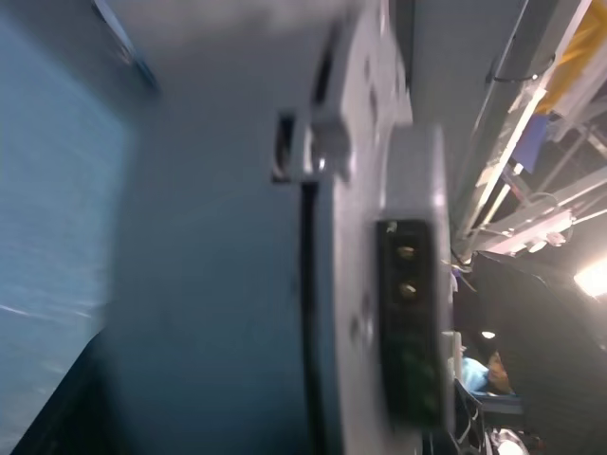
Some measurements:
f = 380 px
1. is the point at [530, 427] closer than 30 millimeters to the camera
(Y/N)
N.
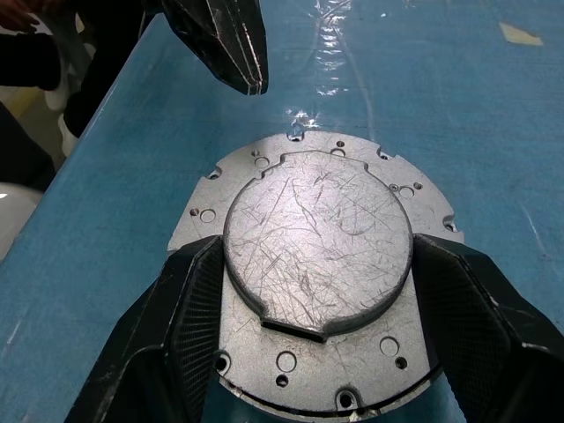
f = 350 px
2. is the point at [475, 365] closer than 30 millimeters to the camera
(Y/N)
N.
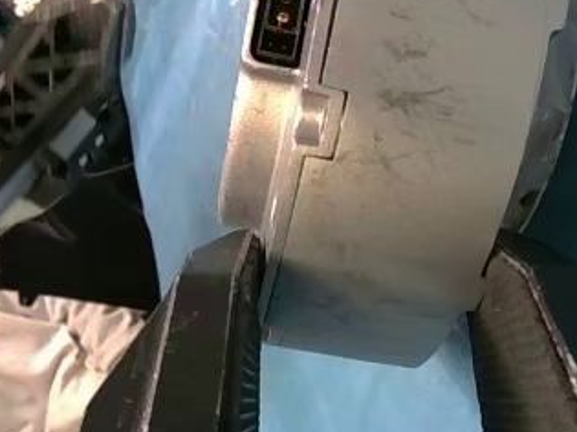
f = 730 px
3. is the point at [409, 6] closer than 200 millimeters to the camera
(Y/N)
Y.
